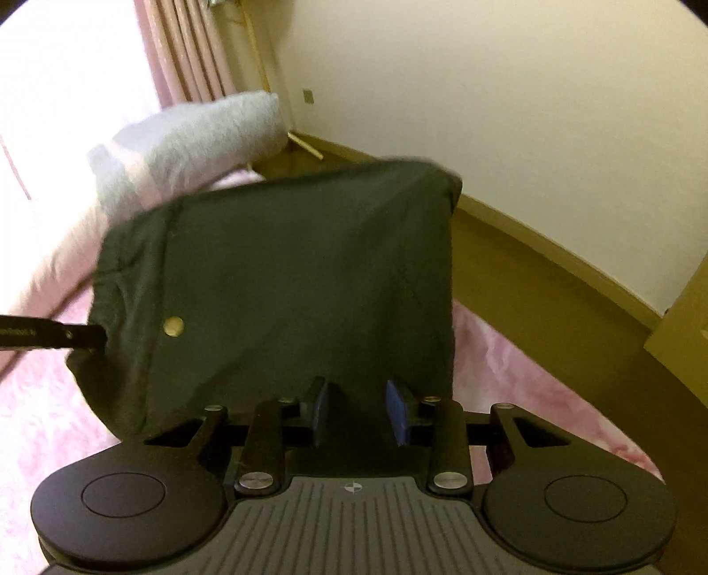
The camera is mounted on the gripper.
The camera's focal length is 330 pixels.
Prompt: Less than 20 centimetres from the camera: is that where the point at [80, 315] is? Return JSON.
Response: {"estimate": false}

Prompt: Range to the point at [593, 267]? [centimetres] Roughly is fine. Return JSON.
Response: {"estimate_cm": 89}

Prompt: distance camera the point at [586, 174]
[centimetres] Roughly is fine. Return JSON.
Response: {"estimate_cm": 73}

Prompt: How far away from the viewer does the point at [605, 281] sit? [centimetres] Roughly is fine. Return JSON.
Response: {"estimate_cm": 86}

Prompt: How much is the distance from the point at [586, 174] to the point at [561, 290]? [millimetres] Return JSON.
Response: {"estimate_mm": 403}

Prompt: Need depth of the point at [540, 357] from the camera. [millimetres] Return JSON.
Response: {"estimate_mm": 818}

